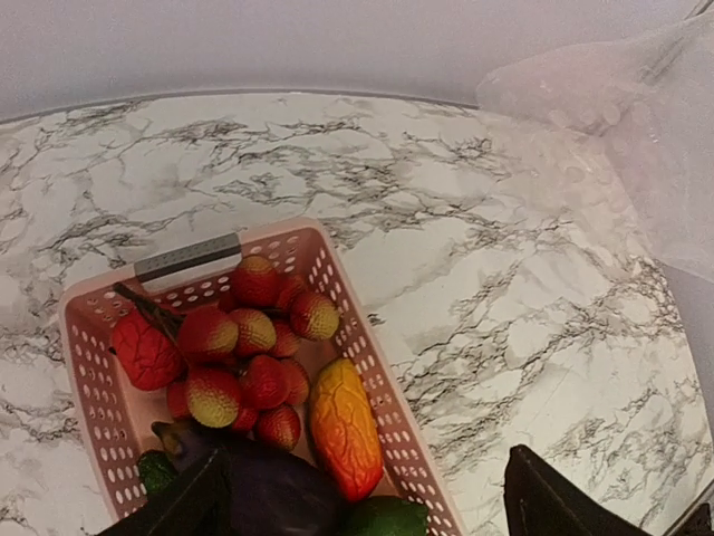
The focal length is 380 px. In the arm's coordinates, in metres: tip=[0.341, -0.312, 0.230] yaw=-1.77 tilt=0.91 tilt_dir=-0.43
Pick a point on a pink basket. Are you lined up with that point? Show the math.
Pink basket: at (117, 413)
Going straight down, the gripper lands at: (301, 455)
Offset right in the image ≈ -0.147 m
Offset up in the image ≈ 0.017 m
Image right, in the arm's axes = (cos(yaw), sin(yaw)) = (cos(-1.77), sin(-1.77)) = (-0.198, -0.980)
Image up, in the arm's axes = (-sin(yaw), cos(yaw)) = (0.980, -0.198)
Move = offset right · image right + offset up · image up = -0.147 · (-0.198, -0.980) + 0.017 · (0.980, -0.198) = (0.046, 0.141) m
New position = tip + move = (0.341, -0.312) + (0.046, 0.141) = (0.387, -0.171) m
Length of the move = √(0.046² + 0.141²) = 0.148 m
Lined up (within 0.02 m)? 0.148 ≥ 0.02, so no
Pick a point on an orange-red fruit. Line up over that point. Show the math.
Orange-red fruit: at (253, 278)
Going straight down, the gripper lands at: (301, 455)
Offset right in the image ≈ -0.041 m
Offset up in the image ≈ 0.122 m
Image right, in the arm's axes = (cos(yaw), sin(yaw)) = (cos(-1.77), sin(-1.77)) = (-0.198, -0.980)
Image up, in the arm's axes = (-sin(yaw), cos(yaw)) = (0.980, -0.198)
Move = offset right · image right + offset up · image up = -0.041 · (-0.198, -0.980) + 0.122 · (0.980, -0.198) = (0.128, 0.016) m
New position = tip + move = (0.341, -0.312) + (0.128, 0.016) = (0.469, -0.296) m
Length of the move = √(0.128² + 0.016²) = 0.129 m
Lined up to begin with (within 0.02 m)? 0.129 ≥ 0.02, so no
